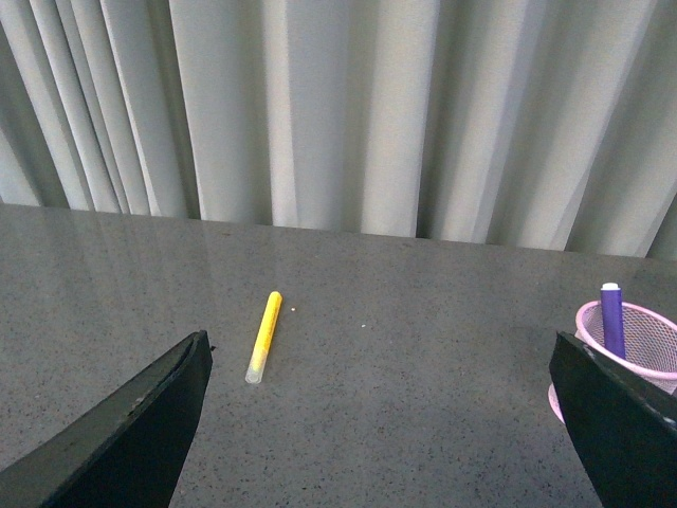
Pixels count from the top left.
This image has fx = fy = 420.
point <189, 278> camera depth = 55.4 cm.
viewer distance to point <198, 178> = 65.6 cm.
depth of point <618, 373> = 8.2 cm.
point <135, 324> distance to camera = 47.4 cm.
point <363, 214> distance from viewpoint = 68.0 cm.
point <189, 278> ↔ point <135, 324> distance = 9.9 cm.
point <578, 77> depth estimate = 53.3 cm.
